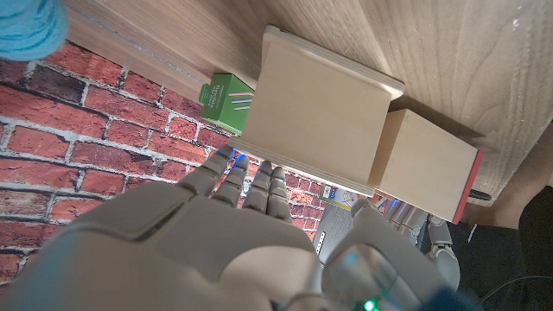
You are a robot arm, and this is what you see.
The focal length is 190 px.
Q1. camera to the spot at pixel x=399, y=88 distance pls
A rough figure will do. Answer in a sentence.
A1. The estimated depth of the spot at pixel x=399, y=88 from the camera is 17 cm.

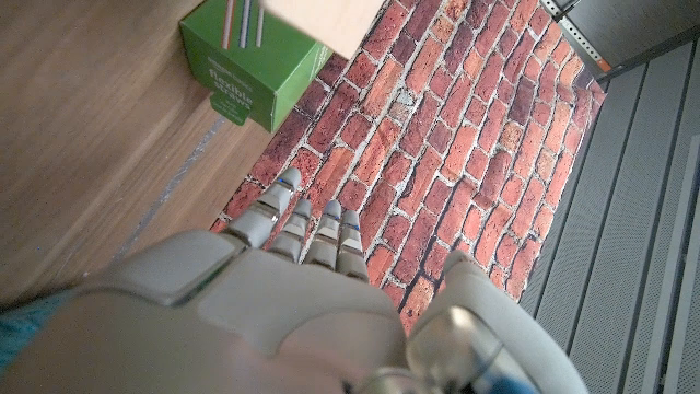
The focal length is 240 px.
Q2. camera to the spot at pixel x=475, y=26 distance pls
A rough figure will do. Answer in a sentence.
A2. The estimated depth of the spot at pixel x=475, y=26 from the camera is 80 cm.

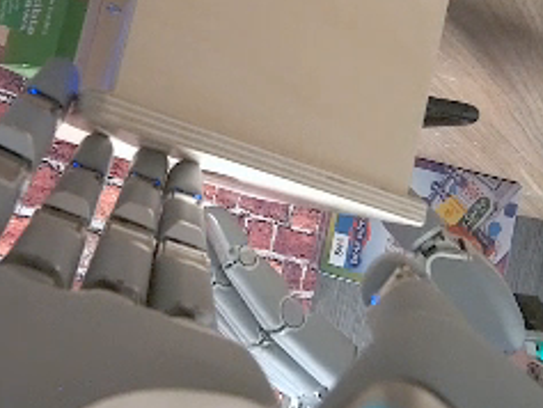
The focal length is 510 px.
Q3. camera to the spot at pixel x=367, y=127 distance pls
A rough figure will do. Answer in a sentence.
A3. The estimated depth of the spot at pixel x=367, y=127 from the camera is 21 cm.

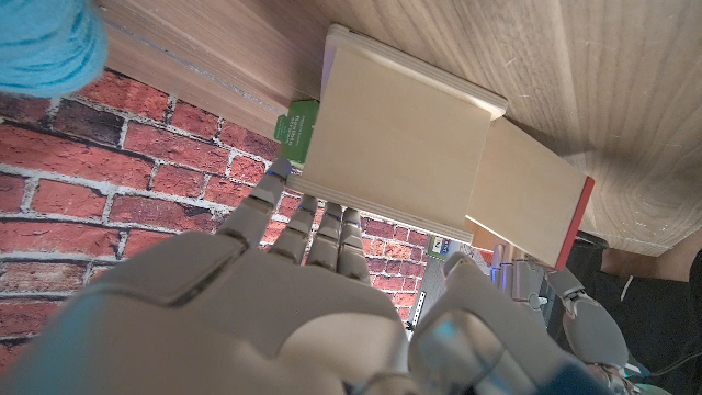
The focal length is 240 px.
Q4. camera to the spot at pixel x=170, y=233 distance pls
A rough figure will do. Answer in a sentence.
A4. The estimated depth of the spot at pixel x=170, y=233 from the camera is 56 cm.

